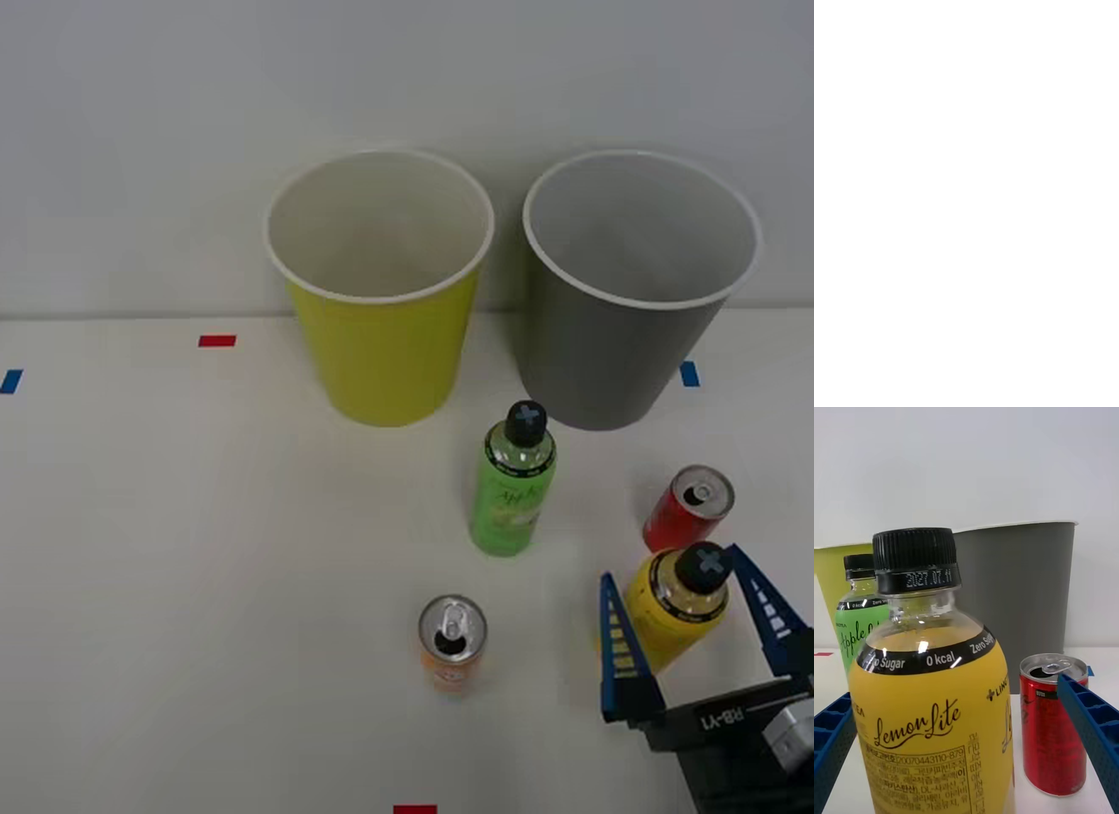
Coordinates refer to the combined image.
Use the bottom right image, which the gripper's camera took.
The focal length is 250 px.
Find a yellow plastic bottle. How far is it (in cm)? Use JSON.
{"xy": [934, 713], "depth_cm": 7.5}
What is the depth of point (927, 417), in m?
0.445
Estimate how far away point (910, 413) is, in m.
0.449
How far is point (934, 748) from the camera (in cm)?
7.6
